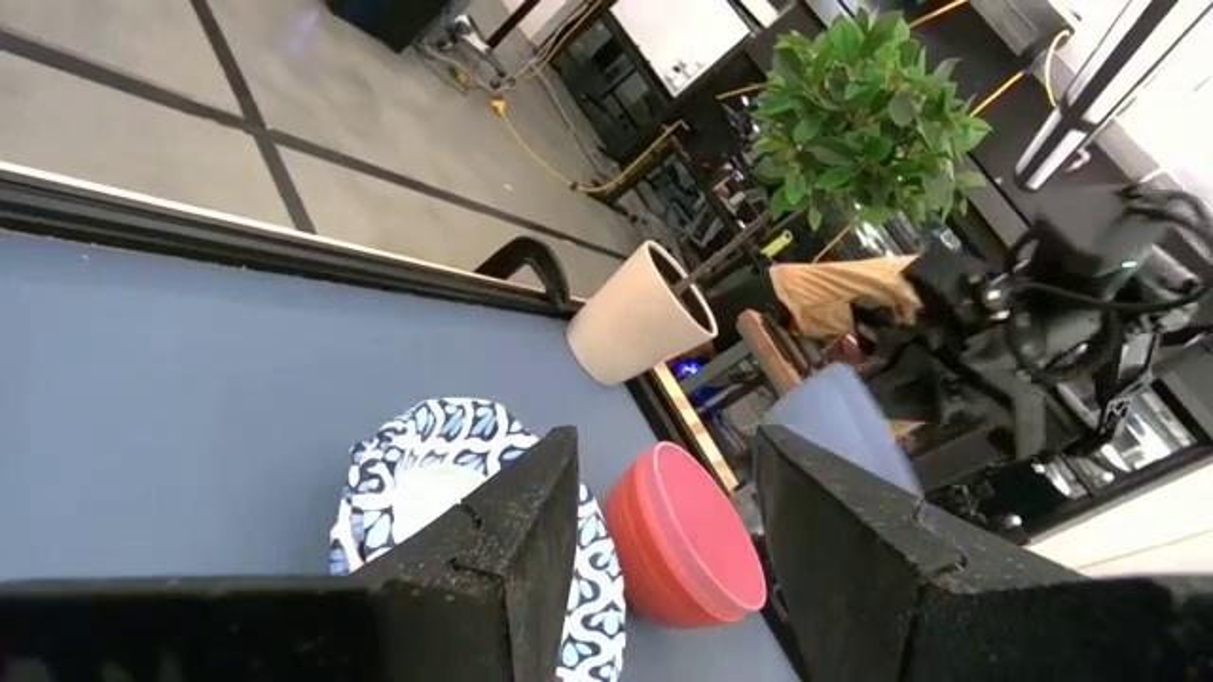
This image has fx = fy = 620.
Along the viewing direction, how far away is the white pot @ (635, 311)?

66.7 centimeters

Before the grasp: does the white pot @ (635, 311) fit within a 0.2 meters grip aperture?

yes

